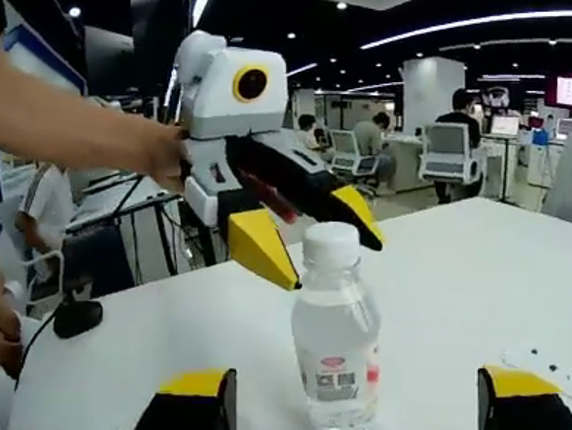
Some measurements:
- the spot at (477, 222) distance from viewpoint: 0.419 metres.
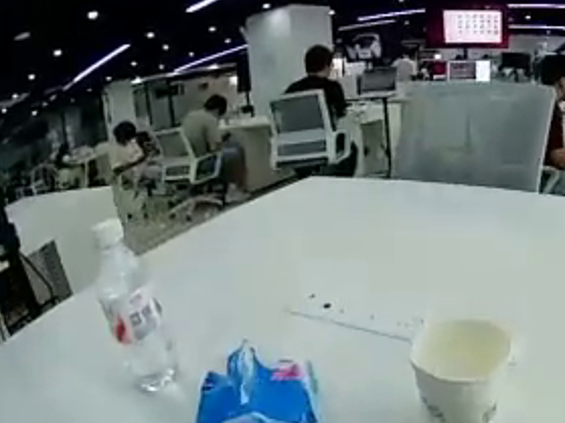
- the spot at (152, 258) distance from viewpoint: 0.850 metres.
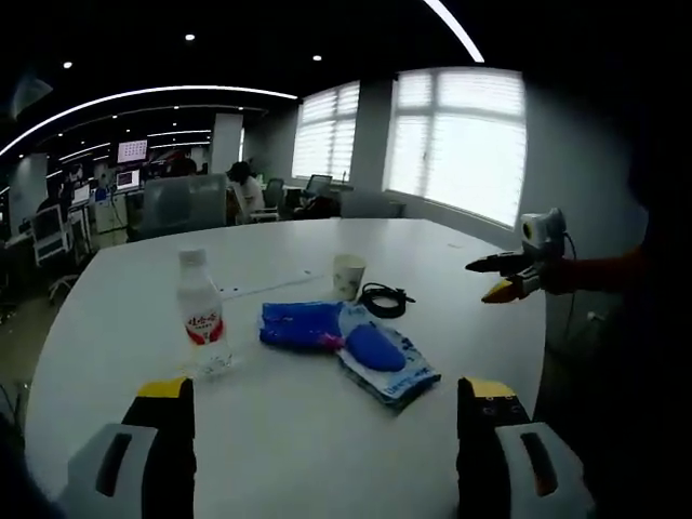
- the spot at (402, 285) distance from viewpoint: 0.549 metres.
